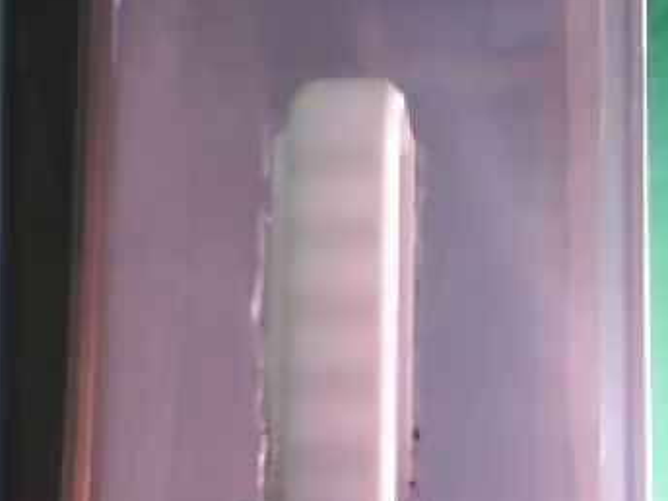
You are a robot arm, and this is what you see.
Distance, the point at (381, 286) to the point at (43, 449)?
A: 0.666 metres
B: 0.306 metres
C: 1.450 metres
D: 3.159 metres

B

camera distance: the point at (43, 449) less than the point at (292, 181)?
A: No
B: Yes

A

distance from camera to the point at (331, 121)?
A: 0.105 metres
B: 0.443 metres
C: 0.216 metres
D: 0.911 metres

A

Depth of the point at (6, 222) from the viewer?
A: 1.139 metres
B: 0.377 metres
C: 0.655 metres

B

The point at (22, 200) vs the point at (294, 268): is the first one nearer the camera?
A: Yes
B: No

B

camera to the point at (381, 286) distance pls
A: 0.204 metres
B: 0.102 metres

B

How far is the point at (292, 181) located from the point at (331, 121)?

0.008 metres.

